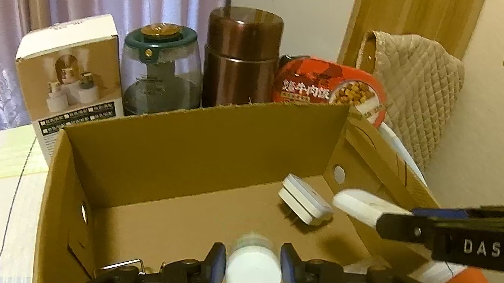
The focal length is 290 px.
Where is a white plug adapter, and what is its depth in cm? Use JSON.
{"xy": [303, 201], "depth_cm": 31.6}
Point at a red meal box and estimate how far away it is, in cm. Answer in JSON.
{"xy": [330, 90], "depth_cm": 44.8}
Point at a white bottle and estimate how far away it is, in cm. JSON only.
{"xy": [252, 277], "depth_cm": 12.9}
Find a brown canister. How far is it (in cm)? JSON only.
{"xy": [243, 56], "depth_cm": 35.9}
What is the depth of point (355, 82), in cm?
43.8
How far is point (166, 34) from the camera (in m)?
0.322
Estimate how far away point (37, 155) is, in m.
0.353
